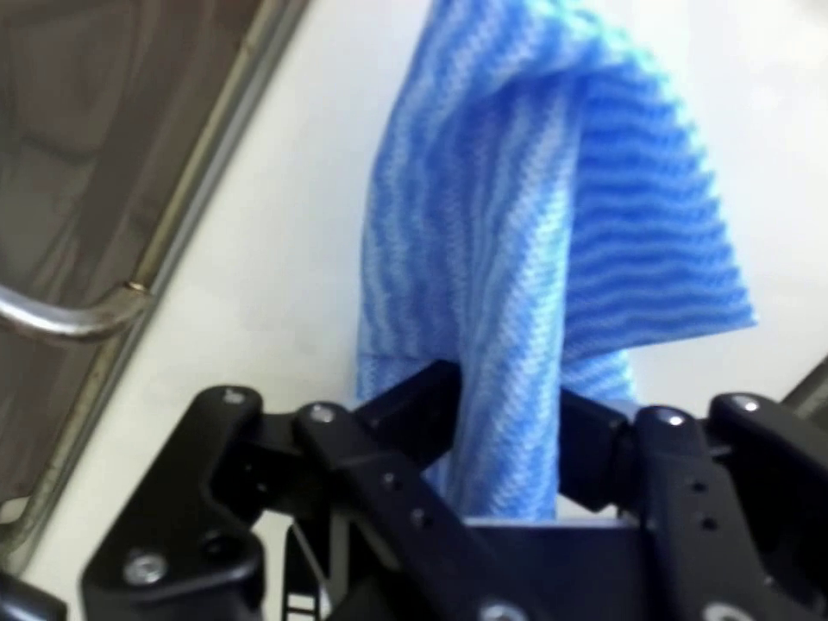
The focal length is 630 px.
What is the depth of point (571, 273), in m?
0.144
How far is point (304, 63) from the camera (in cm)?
14.2
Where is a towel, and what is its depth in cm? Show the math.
Location: (418, 216)
Edge pixels: (360, 253), (738, 267)
Apparent size = sqrt((738 - 360)**2 + (267 - 253)**2) = 378 px
Actual size ~ 7.9 cm
Depth = focal length * actual size / apparent size = 630 * 7.9 / 378 = 13.2 cm
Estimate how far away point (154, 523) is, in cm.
9.3
